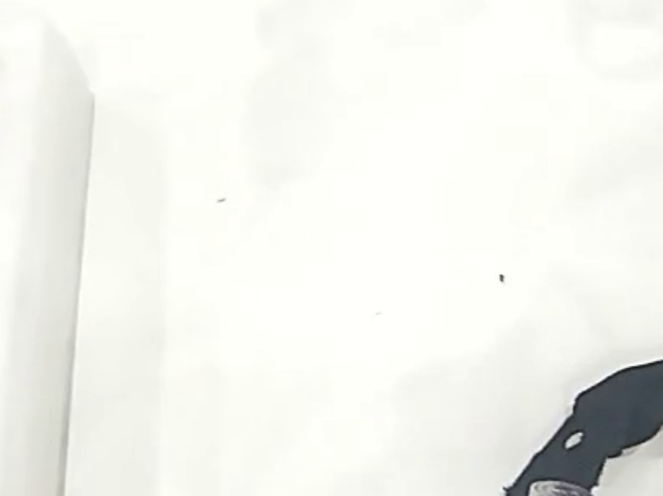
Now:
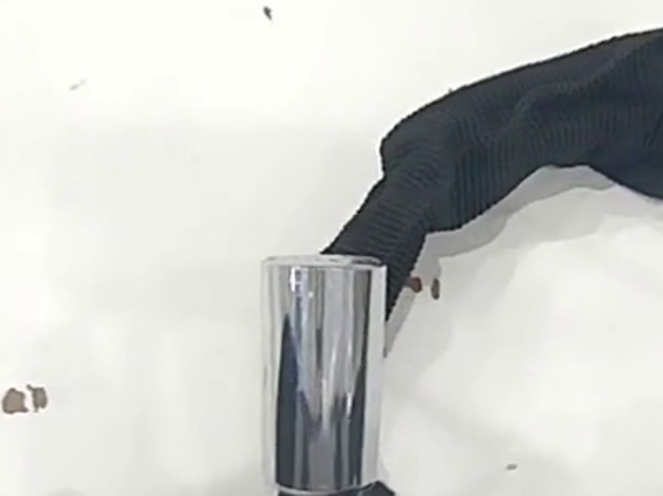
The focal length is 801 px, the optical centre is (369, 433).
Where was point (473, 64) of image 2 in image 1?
[632, 332]
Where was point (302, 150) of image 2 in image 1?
[521, 378]
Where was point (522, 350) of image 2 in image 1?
out of view
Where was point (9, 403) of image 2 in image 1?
out of view
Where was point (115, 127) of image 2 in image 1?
[404, 346]
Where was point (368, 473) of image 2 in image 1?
out of view
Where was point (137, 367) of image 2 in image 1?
out of view
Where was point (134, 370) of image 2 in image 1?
out of view
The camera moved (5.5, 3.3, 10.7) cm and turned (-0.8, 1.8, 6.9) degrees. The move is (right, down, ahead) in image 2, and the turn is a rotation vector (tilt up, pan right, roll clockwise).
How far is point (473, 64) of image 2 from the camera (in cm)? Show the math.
Same point in image 1: (632, 332)
Lens distortion: small
With the camera's turn undone = (632, 332) rotated by (0.8, -1.8, -6.9) degrees = (590, 292)
Shift in y = 292 - 64 = 228 px
Pixels from centre = 292 - 433 = -141 px
Depth = (focal length · move down - pixels from centre · move ahead) / shift = (801 · 3.3 - (-141) · 10.7) / 228 = (2643.3 - (-1508.7)) / 228 = 4152 / 228 = 18.2 cm
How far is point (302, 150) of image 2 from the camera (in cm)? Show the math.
Same point in image 1: (521, 378)
Lens distortion: small
With the camera's turn undone = (521, 378) rotated by (0.8, -1.8, -6.9) degrees = (487, 351)
Shift in y = 351 - 150 = 201 px
Pixels from centre = 351 - 433 = -82 px
Depth = (focal length · move down - pixels from centre · move ahead) / shift = (801 · 3.3 - (-82) · 10.7) / 201 = (2643.3 - (-877.4)) / 201 = 3520.7 / 201 = 17.5 cm
